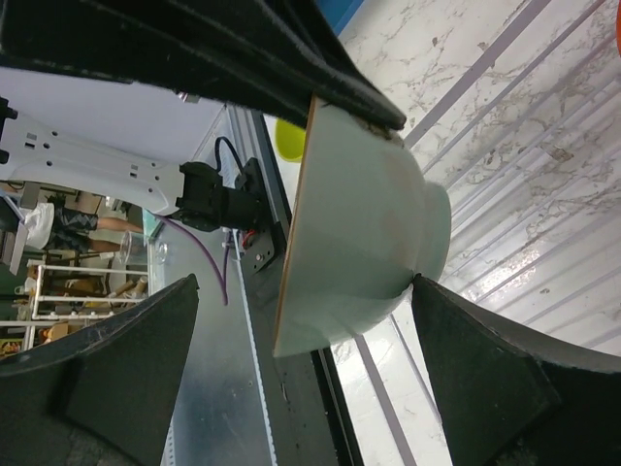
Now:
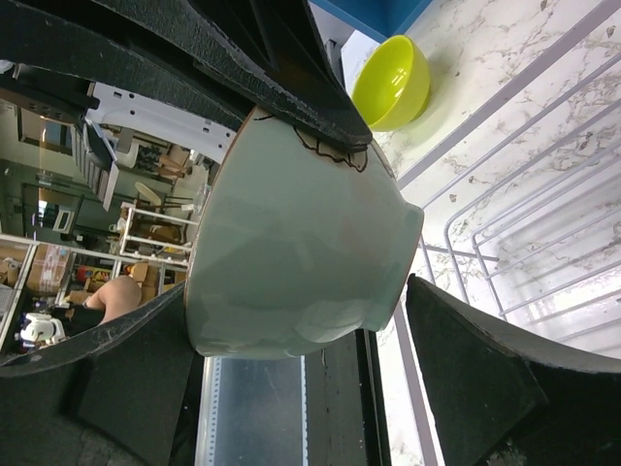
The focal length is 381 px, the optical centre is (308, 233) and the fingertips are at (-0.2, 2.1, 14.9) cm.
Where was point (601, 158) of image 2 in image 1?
[506, 171]
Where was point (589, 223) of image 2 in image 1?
[508, 229]
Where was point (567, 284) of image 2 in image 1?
[499, 286]
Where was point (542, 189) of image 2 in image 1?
[463, 203]
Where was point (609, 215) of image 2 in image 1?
[522, 220]
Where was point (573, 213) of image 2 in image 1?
[492, 220]
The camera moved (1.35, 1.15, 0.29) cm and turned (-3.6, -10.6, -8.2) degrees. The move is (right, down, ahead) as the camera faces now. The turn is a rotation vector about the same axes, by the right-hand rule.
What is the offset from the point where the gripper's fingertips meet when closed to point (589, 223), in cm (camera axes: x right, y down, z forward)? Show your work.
Same point in image 1: (508, 229)
Lens distortion: small, but there's too little parallax to triangulate reliably
Depth ≈ 25.0 cm
Right of the camera ≈ 18.7 cm
Down from the camera ≈ -0.7 cm
From the fingertips = (right, down, depth) - fingertips = (18.7, -0.7, 25.0) - (-0.2, 2.1, 14.9) = (18.9, -2.8, 10.1) cm
Is that point where the fingertips would close? no
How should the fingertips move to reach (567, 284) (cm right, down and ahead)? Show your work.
Same point in image 1: (499, 286)
Lens distortion: small
Without the rotation = (499, 286) rotated by (3.6, 10.6, 8.2) degrees = (585, 302)
Disparity in x = 585 - 567 = 18 px
Pixels from centre = 585 - 308 = 277 px
Depth = (focal length × move right - pixels from centre × move ahead) / disparity = (381 × 1.35 - 277 × 0.29) / 18 = (514.35 - 80.33) / 18 = 434.02 / 18 = 24.1 cm
Right of the camera ≈ 16.6 cm
Down from the camera ≈ 3.3 cm
From the fingertips = (right, down, depth) - fingertips = (16.6, 3.3, 24.1) - (-0.2, 2.1, 14.9) = (16.8, 1.2, 9.2) cm
Is that point where the fingertips would close? no
